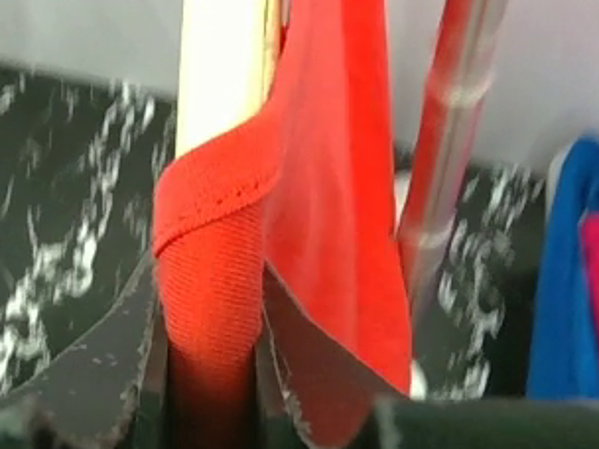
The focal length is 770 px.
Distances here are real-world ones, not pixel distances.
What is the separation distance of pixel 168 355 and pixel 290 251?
0.062 meters

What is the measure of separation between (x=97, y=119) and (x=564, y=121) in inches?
16.16

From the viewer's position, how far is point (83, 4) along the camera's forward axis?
0.647 meters

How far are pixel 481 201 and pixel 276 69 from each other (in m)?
0.606

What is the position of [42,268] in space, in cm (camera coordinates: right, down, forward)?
(-21.4, 3.7, 62.9)

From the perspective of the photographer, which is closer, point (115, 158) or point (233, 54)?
point (233, 54)

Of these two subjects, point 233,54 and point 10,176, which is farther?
point 10,176

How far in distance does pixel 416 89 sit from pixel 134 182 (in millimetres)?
257

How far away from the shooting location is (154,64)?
27.44 inches

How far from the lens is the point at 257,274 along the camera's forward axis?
0.102 metres

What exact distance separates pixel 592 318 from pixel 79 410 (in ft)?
1.653

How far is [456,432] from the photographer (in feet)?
0.113

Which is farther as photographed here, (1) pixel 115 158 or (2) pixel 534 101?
(1) pixel 115 158

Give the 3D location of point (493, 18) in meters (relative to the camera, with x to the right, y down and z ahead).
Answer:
(0.062, -0.067, 0.251)

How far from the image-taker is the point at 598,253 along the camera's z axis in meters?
0.551

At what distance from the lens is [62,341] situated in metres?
0.599

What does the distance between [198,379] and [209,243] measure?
0.056ft

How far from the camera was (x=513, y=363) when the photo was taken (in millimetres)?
618

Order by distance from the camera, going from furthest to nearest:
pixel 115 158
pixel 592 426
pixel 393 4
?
pixel 115 158, pixel 393 4, pixel 592 426

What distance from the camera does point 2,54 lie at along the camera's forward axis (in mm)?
733

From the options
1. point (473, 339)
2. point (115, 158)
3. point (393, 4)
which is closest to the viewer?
point (393, 4)

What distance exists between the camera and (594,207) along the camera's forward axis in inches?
22.58

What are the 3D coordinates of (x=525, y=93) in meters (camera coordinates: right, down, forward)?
(0.178, -0.105, 0.627)
